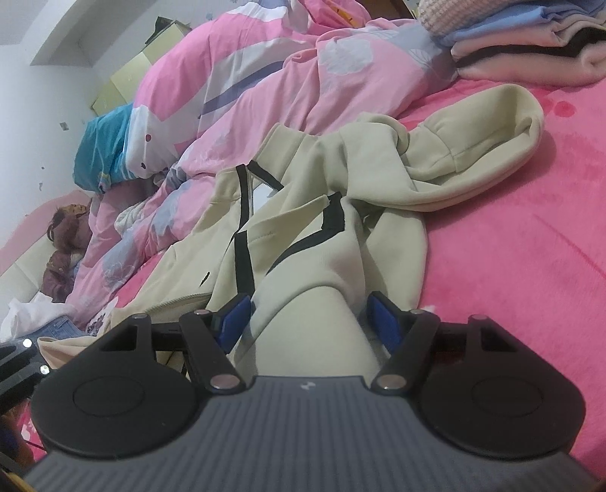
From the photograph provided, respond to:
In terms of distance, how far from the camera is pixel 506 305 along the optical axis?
10.1 centimetres

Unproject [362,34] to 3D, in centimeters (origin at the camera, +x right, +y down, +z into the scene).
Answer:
(9.9, -37.3, 41.9)

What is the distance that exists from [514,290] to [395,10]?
2.683 m

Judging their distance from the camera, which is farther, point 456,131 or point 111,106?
point 111,106

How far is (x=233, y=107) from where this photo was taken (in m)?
0.529

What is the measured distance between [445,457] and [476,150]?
0.711 ft

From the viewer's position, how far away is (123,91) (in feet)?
5.761

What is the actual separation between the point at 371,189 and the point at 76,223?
56.11 inches

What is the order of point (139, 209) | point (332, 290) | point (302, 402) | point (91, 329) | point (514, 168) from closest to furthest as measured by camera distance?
point (302, 402) → point (332, 290) → point (514, 168) → point (91, 329) → point (139, 209)

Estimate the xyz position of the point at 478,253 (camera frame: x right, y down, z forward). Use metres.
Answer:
(0.091, 0.009, 0.133)

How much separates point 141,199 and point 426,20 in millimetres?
988

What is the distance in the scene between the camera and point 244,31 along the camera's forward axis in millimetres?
517

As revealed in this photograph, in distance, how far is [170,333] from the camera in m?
0.080

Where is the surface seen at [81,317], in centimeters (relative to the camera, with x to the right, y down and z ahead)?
(-65.6, 23.3, 59.6)

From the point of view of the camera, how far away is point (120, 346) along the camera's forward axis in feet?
0.233

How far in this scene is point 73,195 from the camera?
1.343 meters

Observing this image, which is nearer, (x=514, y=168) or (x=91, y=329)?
(x=514, y=168)

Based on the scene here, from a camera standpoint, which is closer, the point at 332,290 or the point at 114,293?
the point at 332,290

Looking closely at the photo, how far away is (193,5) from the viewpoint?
5.610ft

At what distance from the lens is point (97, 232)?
2.821 feet

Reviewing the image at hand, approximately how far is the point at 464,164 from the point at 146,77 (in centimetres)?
87.7

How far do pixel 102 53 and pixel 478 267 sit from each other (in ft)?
10.815

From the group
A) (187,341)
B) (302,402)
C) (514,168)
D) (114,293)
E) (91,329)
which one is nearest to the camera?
(302,402)
